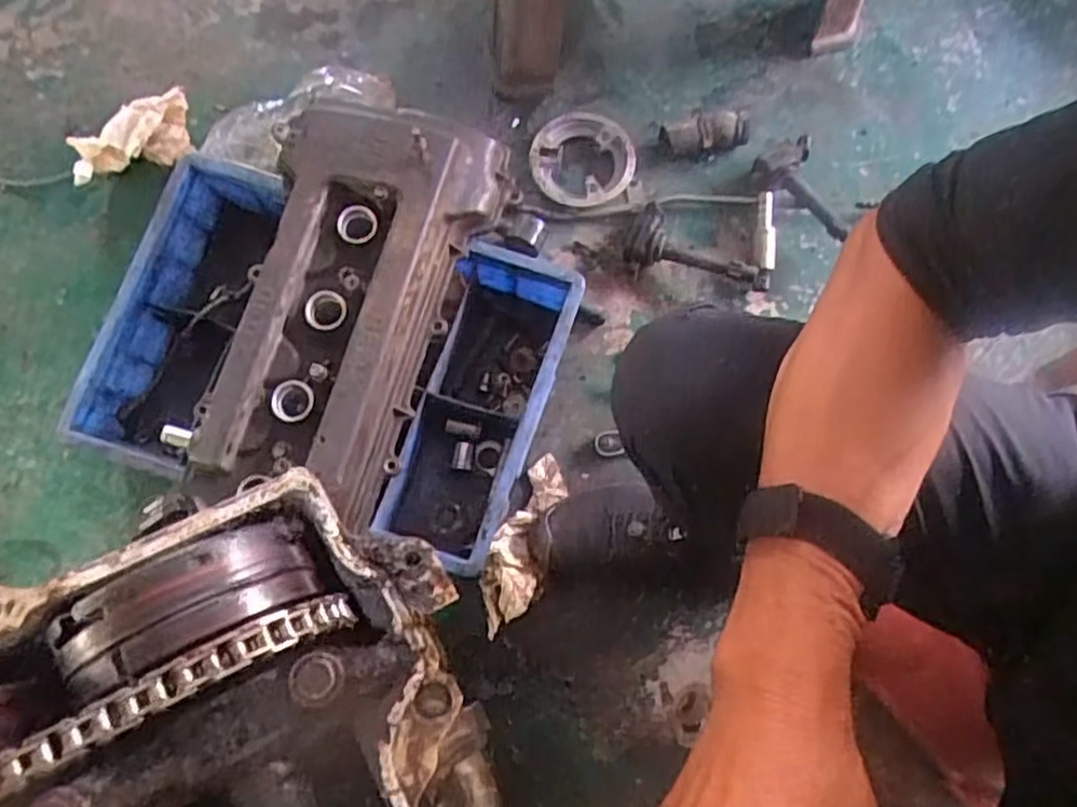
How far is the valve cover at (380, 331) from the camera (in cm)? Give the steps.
Edges: (471, 127), (346, 525)
Physical size ≈ 38.3 cm
Size in the image = sqrt((471 - 346)^2 + (525 - 127)^2) = 417 px
Focal length ≈ 750 px
Depth = focal length * physical size / size in the image = 750 * 38.3 / 417 = 68.9 cm
